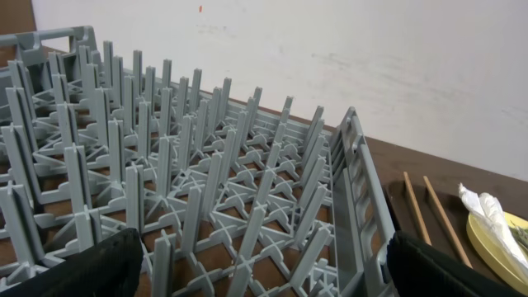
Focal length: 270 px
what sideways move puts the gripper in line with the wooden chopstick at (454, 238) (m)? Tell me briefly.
Close to 0.263m to the right.
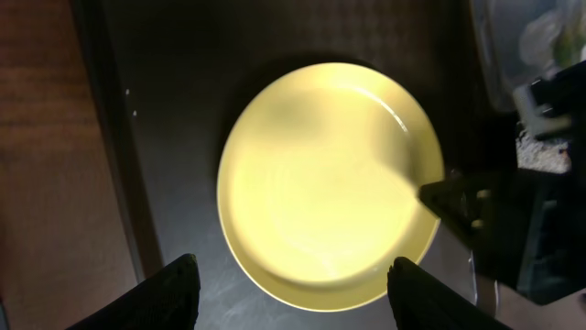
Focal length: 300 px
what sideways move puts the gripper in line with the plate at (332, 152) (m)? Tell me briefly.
Close to 0.030m to the right.
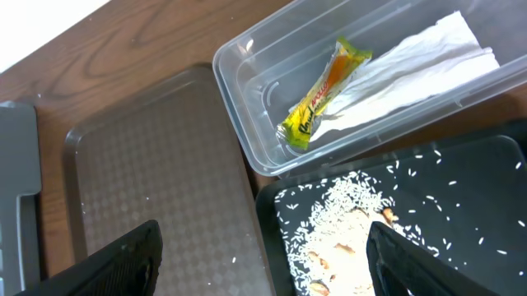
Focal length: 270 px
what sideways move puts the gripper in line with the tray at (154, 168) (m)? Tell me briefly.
Close to 0.152m to the left.
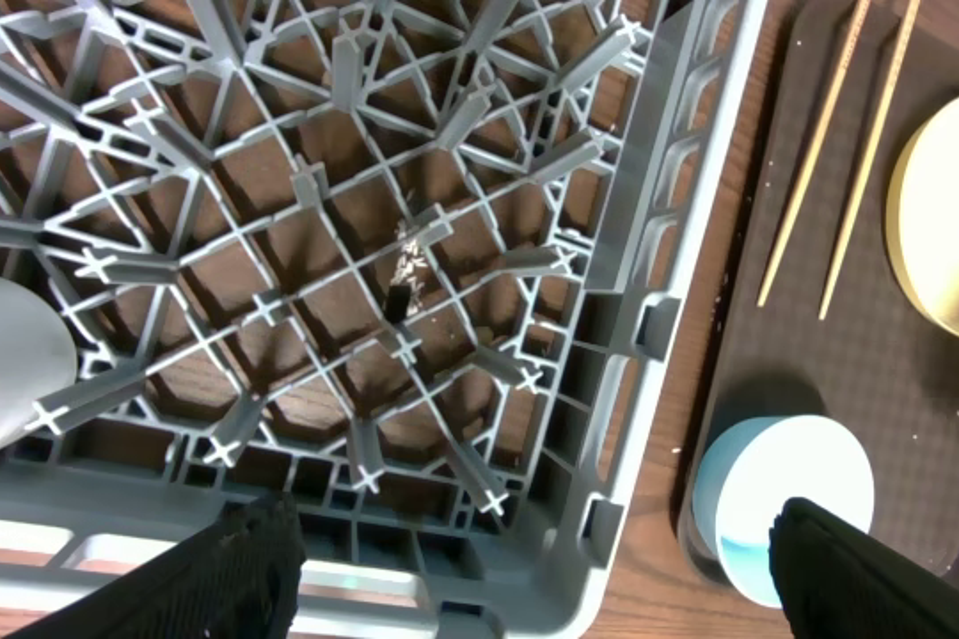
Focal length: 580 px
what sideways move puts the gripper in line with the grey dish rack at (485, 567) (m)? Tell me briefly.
Close to 0.026m to the left.
